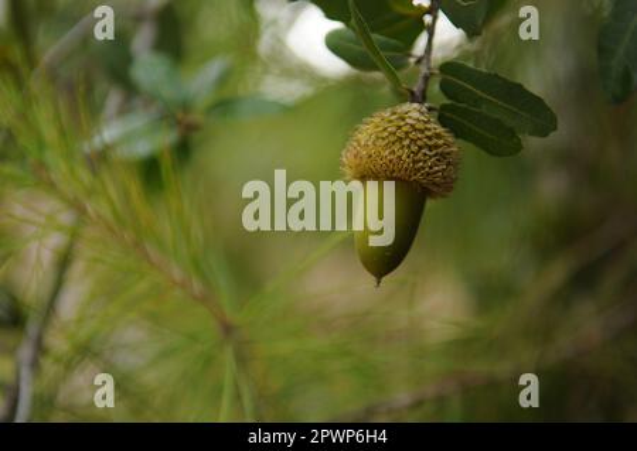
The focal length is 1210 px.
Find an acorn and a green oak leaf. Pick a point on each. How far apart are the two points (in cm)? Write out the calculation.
Acorn: at (405, 166), depth: about 23.4 cm
Green oak leaf: at (480, 129), depth: about 23.9 cm
Difference across the image: about 1.7 cm
Depth difference = 23.9 - 23.4 = 0.5 cm
Total distance = sqrt(difference across the image^2 + depth difference^2) = sqrt(1.7^2 + 0.5^2) = 1.8 cm
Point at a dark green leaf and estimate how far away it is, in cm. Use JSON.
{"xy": [497, 98], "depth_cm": 23.9}
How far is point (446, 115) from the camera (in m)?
0.244
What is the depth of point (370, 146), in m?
0.235
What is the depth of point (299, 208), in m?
0.302
